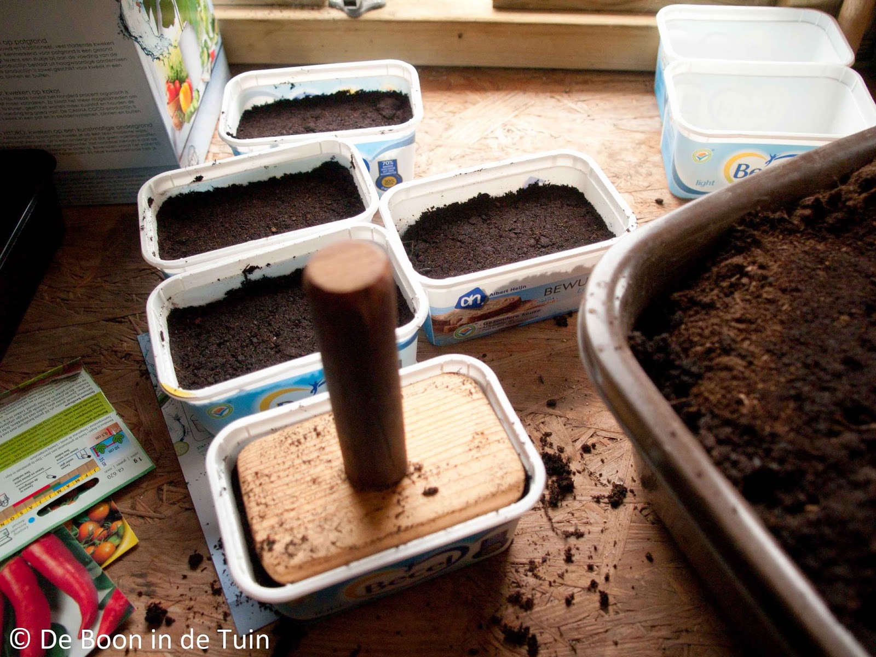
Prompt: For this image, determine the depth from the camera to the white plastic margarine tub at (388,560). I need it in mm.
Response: Close to 310 mm.

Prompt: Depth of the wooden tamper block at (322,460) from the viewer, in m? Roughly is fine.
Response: It's 0.33 m away.

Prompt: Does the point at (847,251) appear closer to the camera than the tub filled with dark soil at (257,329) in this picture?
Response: yes

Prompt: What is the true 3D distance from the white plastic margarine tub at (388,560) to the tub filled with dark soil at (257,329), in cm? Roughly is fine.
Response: Close to 17 cm.

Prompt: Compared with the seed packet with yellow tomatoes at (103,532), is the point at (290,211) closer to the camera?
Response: no

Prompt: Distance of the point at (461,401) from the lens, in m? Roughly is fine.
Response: Roughly 0.35 m.

